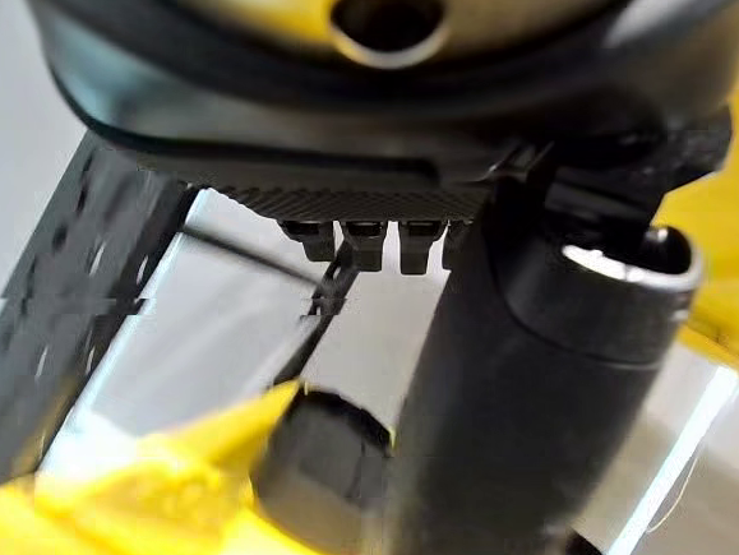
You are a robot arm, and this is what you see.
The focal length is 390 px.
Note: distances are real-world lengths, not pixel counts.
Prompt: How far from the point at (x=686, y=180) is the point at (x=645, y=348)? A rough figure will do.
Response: approximately 28 mm

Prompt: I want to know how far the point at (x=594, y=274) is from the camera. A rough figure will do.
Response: approximately 59 mm

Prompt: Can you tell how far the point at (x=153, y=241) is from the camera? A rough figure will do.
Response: approximately 226 mm

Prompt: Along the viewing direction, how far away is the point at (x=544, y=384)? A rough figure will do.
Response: approximately 69 mm

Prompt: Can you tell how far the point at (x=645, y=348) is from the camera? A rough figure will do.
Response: approximately 61 mm

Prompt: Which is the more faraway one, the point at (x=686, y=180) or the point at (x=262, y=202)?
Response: the point at (x=262, y=202)

